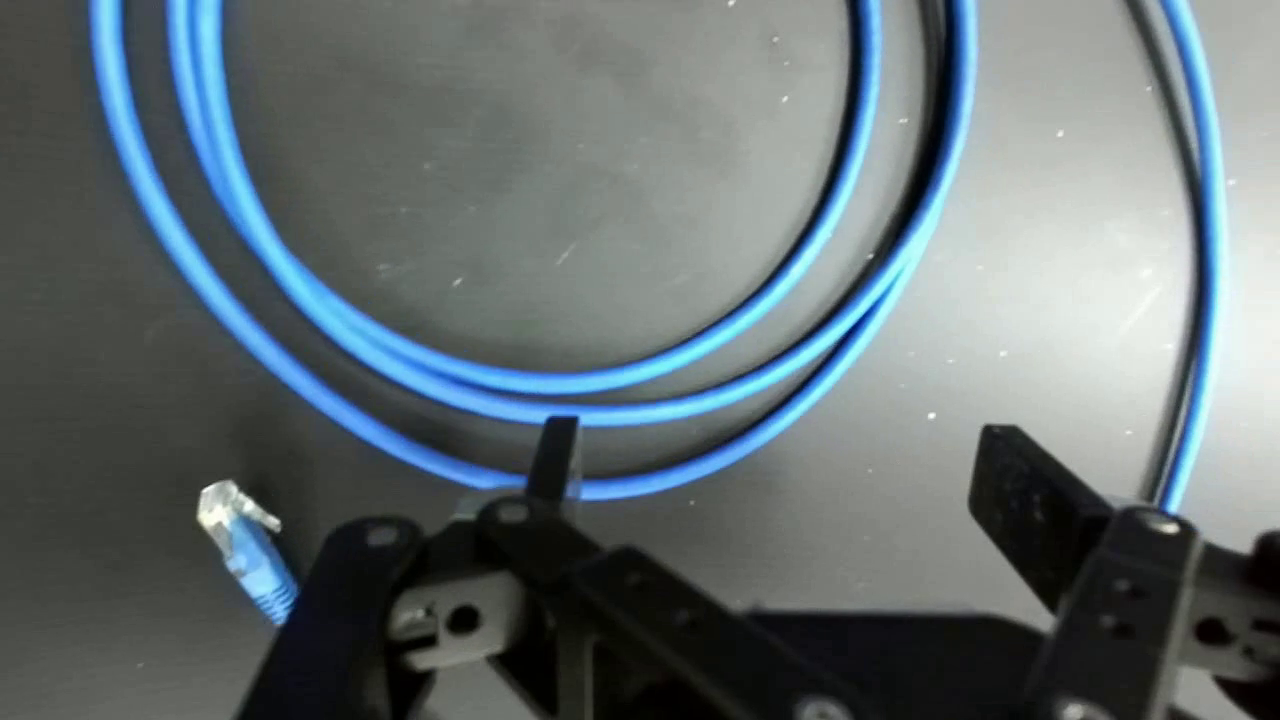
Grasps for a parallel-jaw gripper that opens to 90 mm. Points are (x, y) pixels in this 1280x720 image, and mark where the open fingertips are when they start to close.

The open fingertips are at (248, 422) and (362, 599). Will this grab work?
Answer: No

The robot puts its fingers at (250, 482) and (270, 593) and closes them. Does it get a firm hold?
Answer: No

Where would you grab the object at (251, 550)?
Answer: [[202, 565], [317, 512]]

